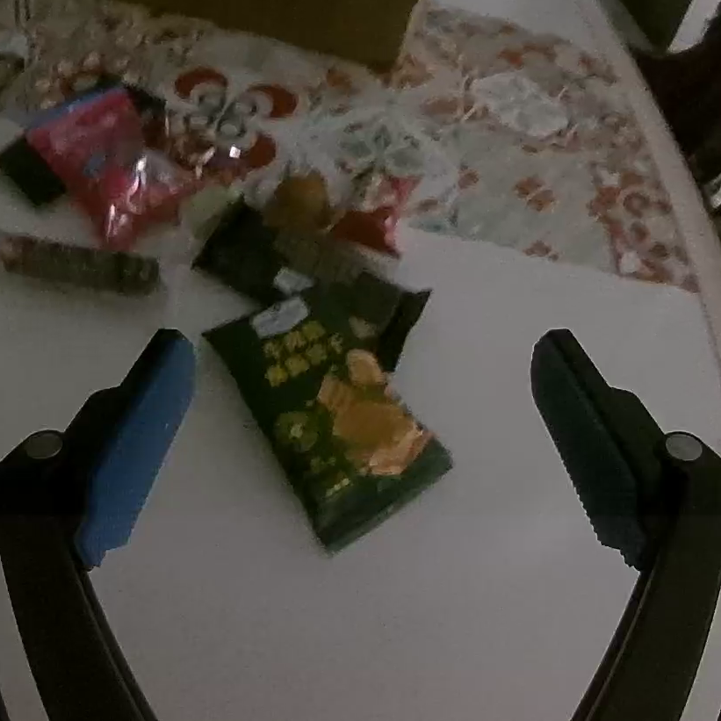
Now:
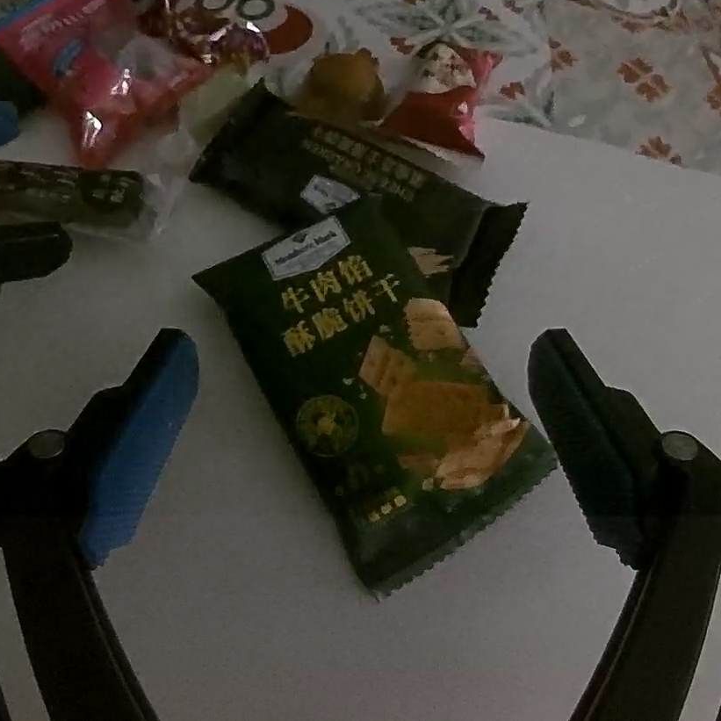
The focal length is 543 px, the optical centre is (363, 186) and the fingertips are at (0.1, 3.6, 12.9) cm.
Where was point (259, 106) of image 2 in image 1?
[240, 214]
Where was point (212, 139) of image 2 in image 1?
[209, 237]
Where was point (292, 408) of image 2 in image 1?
[271, 420]
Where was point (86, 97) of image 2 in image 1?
[109, 196]
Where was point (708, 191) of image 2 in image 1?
[583, 280]
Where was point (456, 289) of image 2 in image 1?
[381, 347]
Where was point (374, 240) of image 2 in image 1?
[326, 311]
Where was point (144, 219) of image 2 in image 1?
[160, 292]
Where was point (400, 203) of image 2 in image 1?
[342, 288]
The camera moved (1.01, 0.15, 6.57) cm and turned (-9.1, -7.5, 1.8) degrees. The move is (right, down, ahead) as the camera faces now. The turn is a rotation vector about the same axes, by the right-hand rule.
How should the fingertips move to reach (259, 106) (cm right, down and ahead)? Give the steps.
In image 1: (240, 214)
Lens distortion: small
Without the rotation = (240, 214) rotated by (9.1, 7.5, -1.8) degrees = (312, 130)
Disparity in x = 312 − 259 = 53 px
Pixels from centre = 312 − 363 = -51 px
Depth = (focal length × move right − pixels from centre × move ahead) / disparity = (543 × 1.01 − (-51) × 6.57) / 53 = (548.43 − (-335.07)) / 53 = 883.5 / 53 = 16.7 cm
Right of the camera = (x − centre x) × depth / focal length = (259 − 363) × 16.7 / 543 = -3.2 cm
Down from the camera = (y − centre y) × depth / focal length = (106 − 186) × 16.7 / 543 = -2.5 cm
From the fingertips = (right, down, depth) − fingertips = (-3.2, -2.5, 16.7) − (0.1, 3.6, 12.9) = (-3.3, -6.1, 3.8) cm
If I closed now, would that point be between the fingertips? no
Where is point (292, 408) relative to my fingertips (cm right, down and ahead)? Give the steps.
In image 1: (271, 420)
Lens distortion: too large to triangulate
Depth ≈ 11.1 cm
Right of the camera ≈ -1.6 cm
Down from the camera ≈ 4.9 cm
From the fingertips = (right, down, depth) − fingertips = (-1.6, 4.9, 11.1) − (0.1, 3.6, 12.9) = (-1.7, 1.3, -1.8) cm
If I closed now, would that point be between the fingertips? yes
